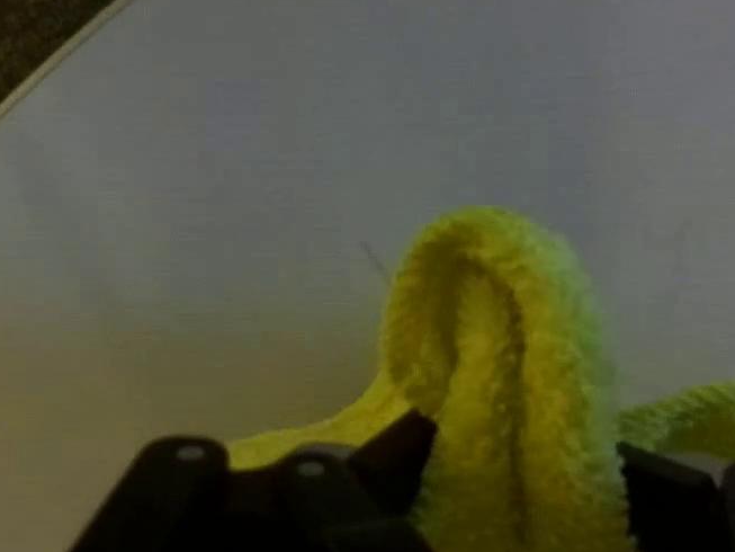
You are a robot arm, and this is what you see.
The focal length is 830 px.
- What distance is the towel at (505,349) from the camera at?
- The depth is 0.14 m.
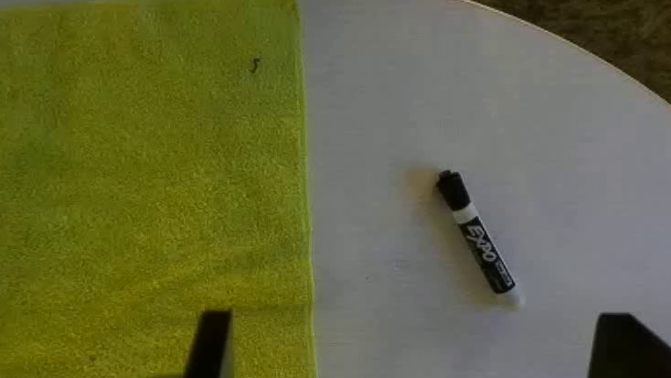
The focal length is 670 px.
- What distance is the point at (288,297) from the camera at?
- The depth is 0.47 m.
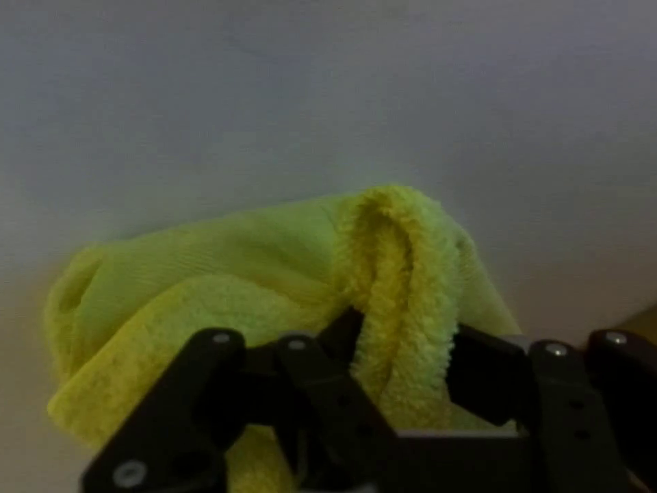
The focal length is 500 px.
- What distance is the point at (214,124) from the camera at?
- The depth is 0.18 m.
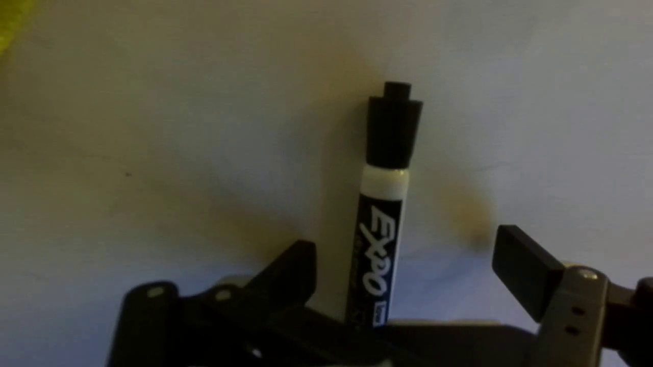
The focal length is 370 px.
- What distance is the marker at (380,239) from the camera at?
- The depth is 0.13 m.
